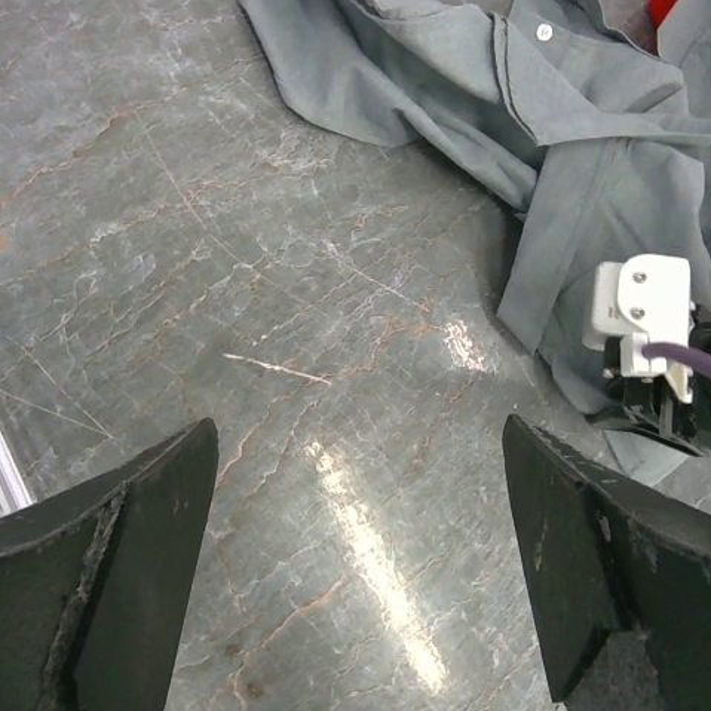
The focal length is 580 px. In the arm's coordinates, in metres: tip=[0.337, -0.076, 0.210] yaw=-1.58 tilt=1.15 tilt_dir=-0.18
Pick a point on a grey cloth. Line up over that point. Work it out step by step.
Grey cloth: at (628, 153)
Going straight down, the gripper lands at: (236, 469)
Offset right in the image ≈ 0.245 m
Offset up in the image ≈ 0.214 m
Image right, in the arm's axes = (cos(yaw), sin(yaw)) = (cos(-1.58), sin(-1.58)) = (-0.009, -1.000)
Image up, in the arm's axes = (-sin(yaw), cos(yaw)) = (1.000, -0.009)
Move = offset right × image right + offset up × image up = 0.245 × (-0.009, -1.000) + 0.214 × (1.000, -0.009) = (0.212, -0.247) m
New position = tip + move = (0.337, -0.076) + (0.212, -0.247) = (0.549, -0.323) m
Length of the move = √(0.212² + (-0.247)²) = 0.326 m
Lined up already (within 0.02 m)? 0.326 ≥ 0.02, so no
